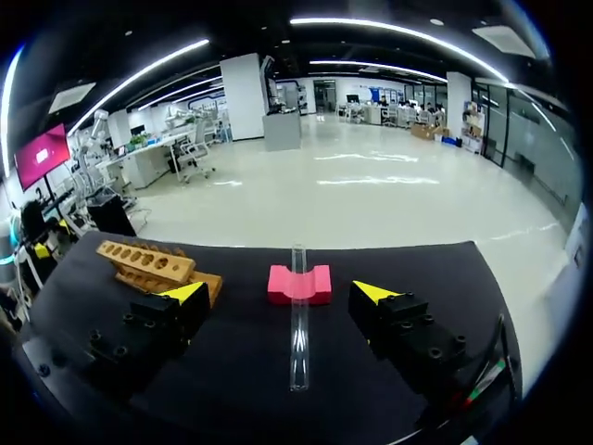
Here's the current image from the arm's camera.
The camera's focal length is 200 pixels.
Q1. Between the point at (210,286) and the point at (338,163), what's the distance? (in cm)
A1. I'd say 302.4cm.

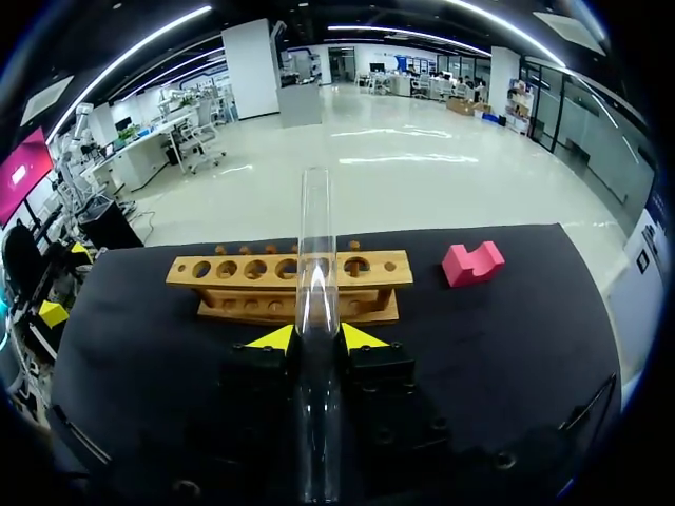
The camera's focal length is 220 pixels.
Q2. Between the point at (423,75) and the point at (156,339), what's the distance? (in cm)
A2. I'd say 733.7cm.

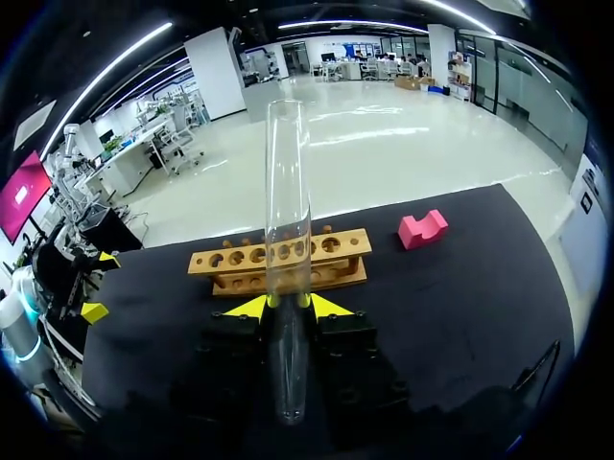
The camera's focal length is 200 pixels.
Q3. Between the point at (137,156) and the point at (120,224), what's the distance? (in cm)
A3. I'd say 224.7cm.

